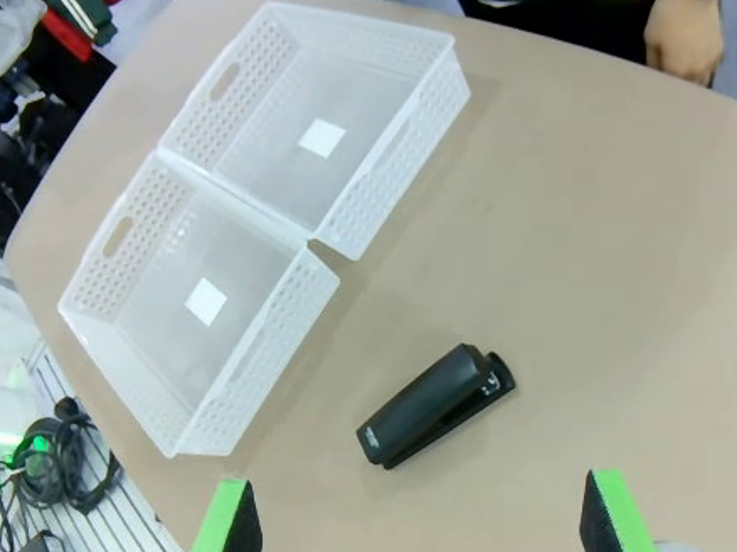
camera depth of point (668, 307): 39.7 centimeters
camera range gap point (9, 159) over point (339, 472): 170.7 centimeters
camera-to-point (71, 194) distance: 88.3 centimeters
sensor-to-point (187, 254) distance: 66.9 centimeters
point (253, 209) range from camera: 54.4 centimeters
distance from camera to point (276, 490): 49.8 centimeters
